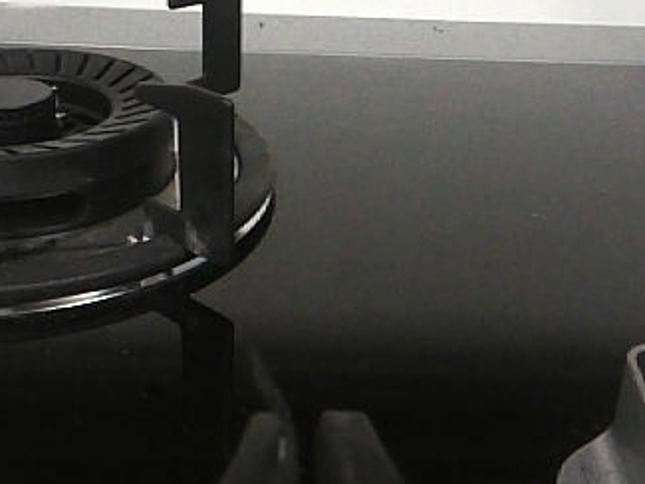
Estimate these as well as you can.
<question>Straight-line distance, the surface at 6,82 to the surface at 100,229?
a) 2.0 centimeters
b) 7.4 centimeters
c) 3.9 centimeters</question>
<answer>b</answer>
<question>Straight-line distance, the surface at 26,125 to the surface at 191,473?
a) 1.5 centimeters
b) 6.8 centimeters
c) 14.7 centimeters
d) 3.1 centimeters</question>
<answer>c</answer>
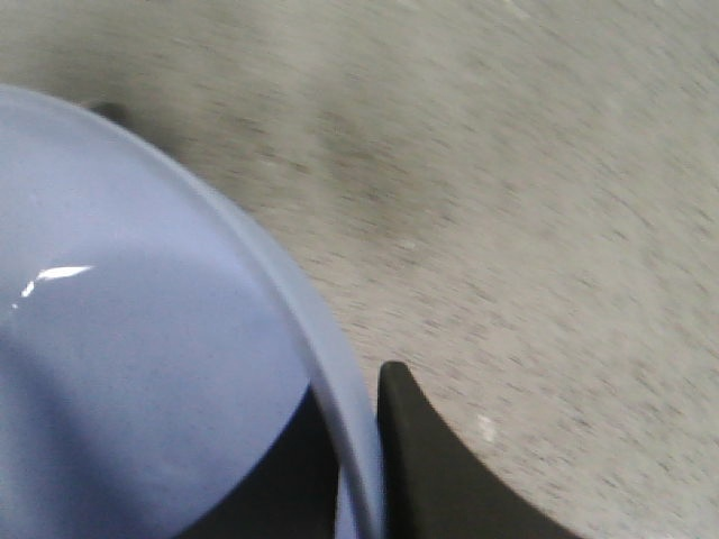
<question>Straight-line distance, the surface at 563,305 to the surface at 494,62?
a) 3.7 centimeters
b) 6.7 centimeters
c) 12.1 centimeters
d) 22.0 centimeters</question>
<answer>c</answer>
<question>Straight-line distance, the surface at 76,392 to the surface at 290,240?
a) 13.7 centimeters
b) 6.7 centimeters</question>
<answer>a</answer>
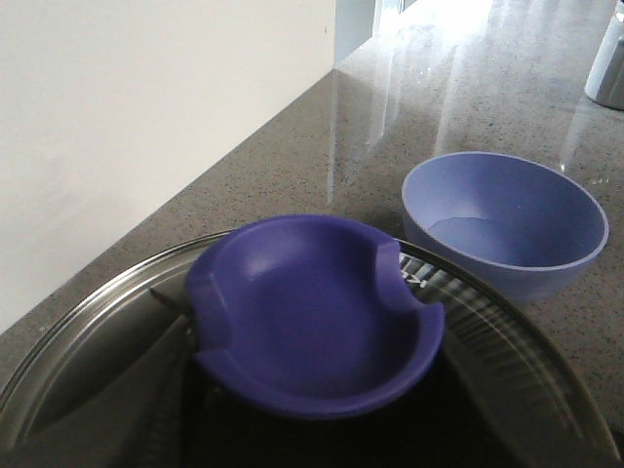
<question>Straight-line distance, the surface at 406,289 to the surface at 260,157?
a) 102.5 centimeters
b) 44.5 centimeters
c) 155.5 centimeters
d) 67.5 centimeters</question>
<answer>b</answer>
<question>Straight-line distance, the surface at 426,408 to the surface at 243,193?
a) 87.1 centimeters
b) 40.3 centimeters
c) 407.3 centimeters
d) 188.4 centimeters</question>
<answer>b</answer>
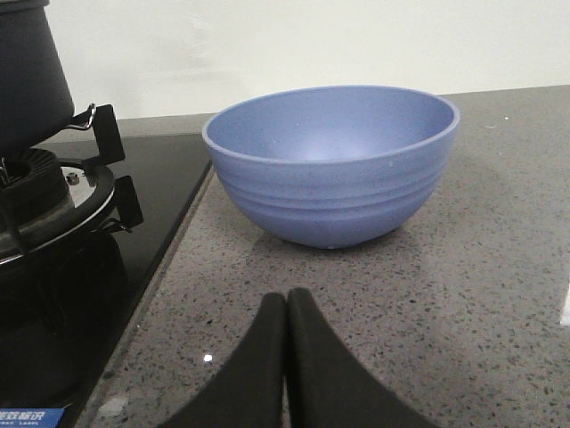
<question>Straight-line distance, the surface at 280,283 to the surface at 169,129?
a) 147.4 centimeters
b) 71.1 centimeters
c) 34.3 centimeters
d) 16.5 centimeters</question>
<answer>c</answer>
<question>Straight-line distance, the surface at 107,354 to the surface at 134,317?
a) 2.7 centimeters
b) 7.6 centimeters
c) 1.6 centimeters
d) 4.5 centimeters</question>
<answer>a</answer>
